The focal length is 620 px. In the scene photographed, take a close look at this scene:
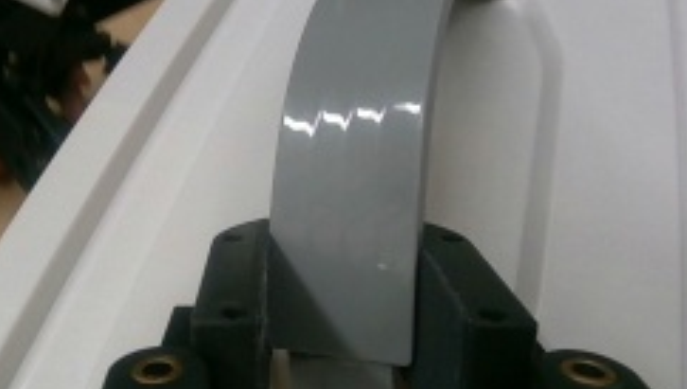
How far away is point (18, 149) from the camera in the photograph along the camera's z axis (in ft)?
0.972

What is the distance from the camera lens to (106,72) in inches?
15.53

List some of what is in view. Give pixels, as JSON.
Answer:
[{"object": "lid", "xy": [668, 163]}, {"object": "grey handle", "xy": [356, 174]}]

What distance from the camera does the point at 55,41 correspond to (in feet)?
1.127

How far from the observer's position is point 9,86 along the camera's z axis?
305 mm

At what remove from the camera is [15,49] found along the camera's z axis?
0.305m

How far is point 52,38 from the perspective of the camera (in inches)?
12.59

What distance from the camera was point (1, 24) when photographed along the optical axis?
11.43 inches

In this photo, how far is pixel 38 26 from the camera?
0.998 feet
